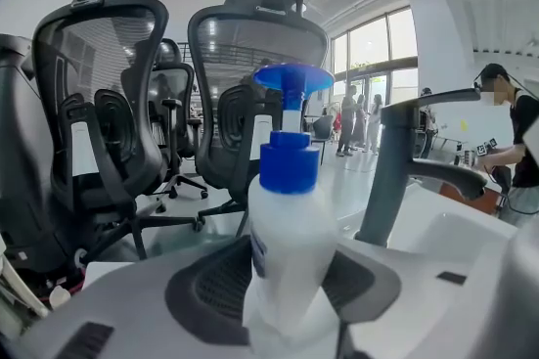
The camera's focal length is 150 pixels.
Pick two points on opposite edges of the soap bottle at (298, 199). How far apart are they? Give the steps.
True size ≈ 4.3 cm
Edge pixels: (248, 198), (326, 200)
Size in the image = √((326 − 248)² + (200 − 198)²) = 78 px
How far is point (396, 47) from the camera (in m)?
2.859
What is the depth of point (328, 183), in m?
1.580
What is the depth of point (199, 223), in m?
0.766
